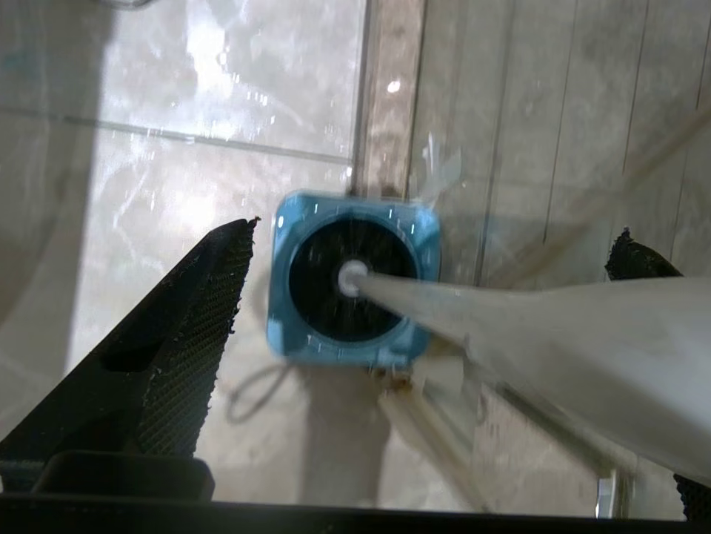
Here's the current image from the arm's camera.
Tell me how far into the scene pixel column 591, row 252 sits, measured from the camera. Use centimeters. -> about 46 cm
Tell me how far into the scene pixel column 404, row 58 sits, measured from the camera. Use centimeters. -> about 38 cm
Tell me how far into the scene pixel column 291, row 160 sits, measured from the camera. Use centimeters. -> about 42 cm
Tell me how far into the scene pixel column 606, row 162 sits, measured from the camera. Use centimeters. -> about 45 cm
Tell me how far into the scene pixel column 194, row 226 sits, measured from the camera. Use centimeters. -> about 43 cm
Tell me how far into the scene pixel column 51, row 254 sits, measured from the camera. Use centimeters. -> about 42 cm
